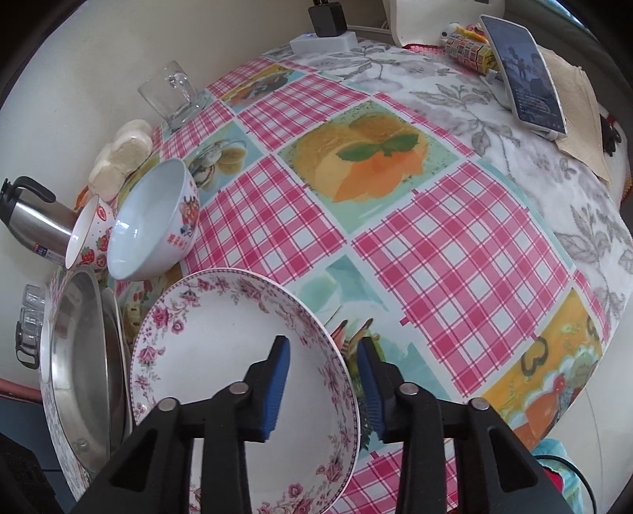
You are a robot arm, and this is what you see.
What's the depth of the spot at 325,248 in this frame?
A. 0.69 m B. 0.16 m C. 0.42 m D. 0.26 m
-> B
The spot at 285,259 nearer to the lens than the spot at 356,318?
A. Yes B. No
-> B
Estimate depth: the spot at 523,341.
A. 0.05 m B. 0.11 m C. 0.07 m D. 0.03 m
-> B
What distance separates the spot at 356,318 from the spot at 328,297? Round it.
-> 0.02 m
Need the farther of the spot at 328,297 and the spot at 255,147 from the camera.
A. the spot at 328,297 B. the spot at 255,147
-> B
